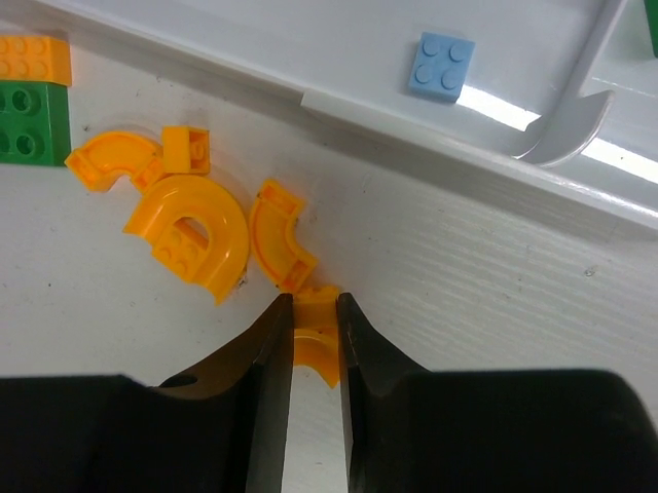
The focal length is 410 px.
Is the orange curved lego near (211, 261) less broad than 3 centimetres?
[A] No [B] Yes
A

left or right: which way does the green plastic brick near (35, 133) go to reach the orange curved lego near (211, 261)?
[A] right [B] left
A

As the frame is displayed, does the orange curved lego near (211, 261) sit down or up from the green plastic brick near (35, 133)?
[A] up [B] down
B

